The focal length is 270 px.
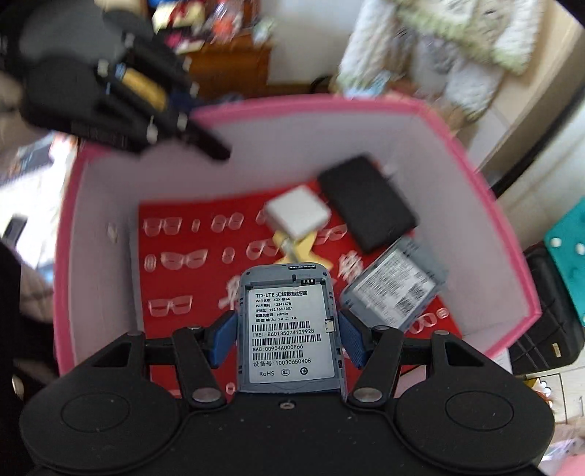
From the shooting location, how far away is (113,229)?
188 millimetres

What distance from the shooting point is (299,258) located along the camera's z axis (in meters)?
0.226

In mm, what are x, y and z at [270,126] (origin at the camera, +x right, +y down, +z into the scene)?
(-12, -93, 181)

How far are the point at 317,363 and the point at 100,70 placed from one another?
0.197 meters

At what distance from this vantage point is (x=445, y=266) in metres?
0.214

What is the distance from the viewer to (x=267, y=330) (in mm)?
127

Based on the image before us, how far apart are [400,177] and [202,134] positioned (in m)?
0.194

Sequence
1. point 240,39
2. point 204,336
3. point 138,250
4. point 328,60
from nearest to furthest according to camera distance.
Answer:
1. point 204,336
2. point 138,250
3. point 240,39
4. point 328,60

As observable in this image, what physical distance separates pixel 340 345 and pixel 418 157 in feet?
0.619

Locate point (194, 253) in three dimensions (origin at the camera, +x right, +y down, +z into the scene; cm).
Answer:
(-7.7, -0.1, 22.0)

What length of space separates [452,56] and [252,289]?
1.228 m

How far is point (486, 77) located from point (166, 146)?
102.6cm

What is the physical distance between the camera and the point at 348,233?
0.240 m

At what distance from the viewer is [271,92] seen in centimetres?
127.6

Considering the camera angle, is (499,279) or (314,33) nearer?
(499,279)

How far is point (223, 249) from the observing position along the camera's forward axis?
22.6cm

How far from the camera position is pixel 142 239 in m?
0.211

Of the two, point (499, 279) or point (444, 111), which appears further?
point (444, 111)

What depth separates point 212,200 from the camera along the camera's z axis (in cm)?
24.1

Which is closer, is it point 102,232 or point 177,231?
point 102,232

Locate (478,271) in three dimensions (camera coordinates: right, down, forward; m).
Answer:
(0.153, 0.013, 0.178)

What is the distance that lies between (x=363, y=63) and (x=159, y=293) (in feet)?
2.593

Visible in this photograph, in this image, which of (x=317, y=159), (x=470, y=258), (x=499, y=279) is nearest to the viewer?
(x=499, y=279)
